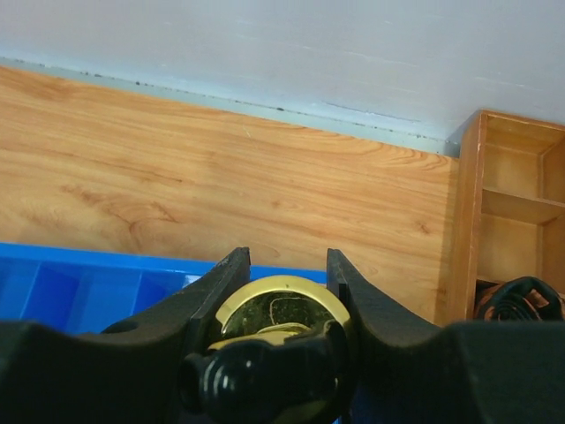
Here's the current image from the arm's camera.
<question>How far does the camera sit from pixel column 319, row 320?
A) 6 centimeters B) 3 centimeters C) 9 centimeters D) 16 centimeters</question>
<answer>C</answer>
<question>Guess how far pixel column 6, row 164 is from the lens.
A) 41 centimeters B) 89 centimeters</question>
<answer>A</answer>
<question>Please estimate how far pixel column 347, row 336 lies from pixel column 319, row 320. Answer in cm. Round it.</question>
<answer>1 centimeter</answer>
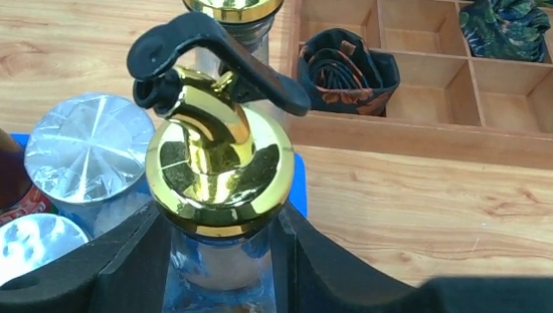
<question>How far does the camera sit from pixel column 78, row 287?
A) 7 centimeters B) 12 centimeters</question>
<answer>A</answer>
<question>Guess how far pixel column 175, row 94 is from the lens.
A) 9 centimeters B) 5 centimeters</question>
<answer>A</answer>
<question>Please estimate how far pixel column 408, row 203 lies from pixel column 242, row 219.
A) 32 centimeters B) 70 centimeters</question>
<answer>A</answer>
